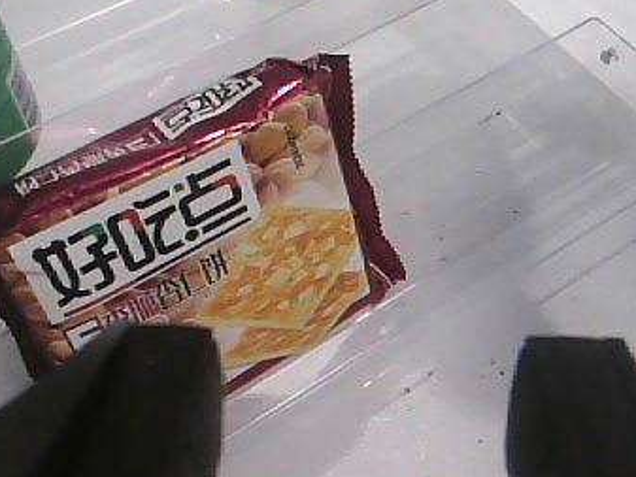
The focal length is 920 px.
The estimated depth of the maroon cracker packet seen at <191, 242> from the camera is 329 mm.
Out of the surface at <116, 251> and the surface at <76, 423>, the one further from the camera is the surface at <116, 251>.
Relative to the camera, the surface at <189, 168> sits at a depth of 310 mm.
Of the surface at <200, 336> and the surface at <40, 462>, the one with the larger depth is the surface at <200, 336>.
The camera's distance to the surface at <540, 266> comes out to 424 mm.
